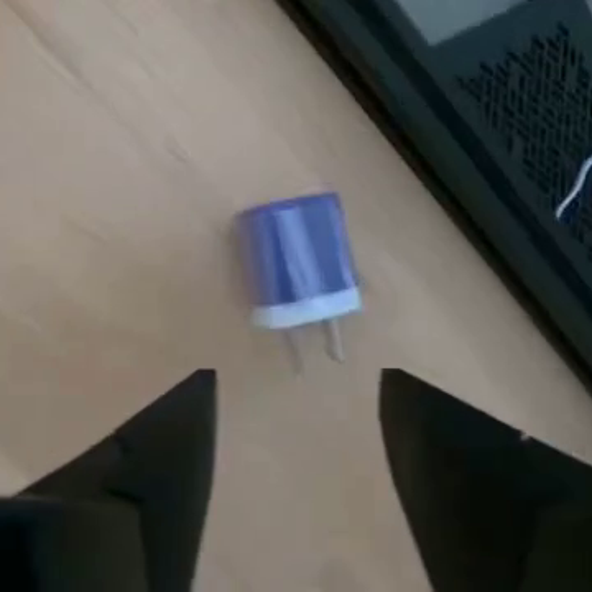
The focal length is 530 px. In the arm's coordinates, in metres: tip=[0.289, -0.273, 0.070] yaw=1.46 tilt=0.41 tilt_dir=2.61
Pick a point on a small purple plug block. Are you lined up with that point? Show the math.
Small purple plug block: at (296, 260)
Where the gripper would land: (244, 354)
Offset right in the image ≈ 0.010 m
Offset up in the image ≈ 0.028 m
Image right, in the arm's axes = (cos(yaw), sin(yaw)) = (cos(1.46), sin(1.46)) = (0.111, 0.994)
Image up, in the arm's axes = (-sin(yaw), cos(yaw)) = (-0.994, 0.111)
Move = offset right · image right + offset up · image up = 0.010 · (0.111, 0.994) + 0.028 · (-0.994, 0.111) = (-0.027, 0.013) m
Target = tip + move = (0.289, -0.273) + (-0.027, 0.013) = (0.262, -0.260) m
Length of the move = √((-0.027)² + 0.013²) = 0.030 m
Lined up (within 0.02 m)? 0.030 ≥ 0.02, so no
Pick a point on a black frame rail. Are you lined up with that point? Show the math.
Black frame rail: at (490, 181)
Where the gripper would land: (244, 354)
Offset right in the image ≈ 0.080 m
Offset up in the image ≈ 0.057 m
Image right, in the arm's axes = (cos(yaw), sin(yaw)) = (cos(1.46), sin(1.46)) = (0.111, 0.994)
Image up, in the arm's axes = (-sin(yaw), cos(yaw)) = (-0.994, 0.111)
Move = offset right · image right + offset up · image up = 0.080 · (0.111, 0.994) + 0.057 · (-0.994, 0.111) = (-0.048, 0.086) m
Target = tip + move = (0.289, -0.273) + (-0.048, 0.086) = (0.241, -0.187) m
Length of the move = √((-0.048)² + 0.086²) = 0.098 m
Lined up (within 0.02 m)? 0.098 ≥ 0.02, so no
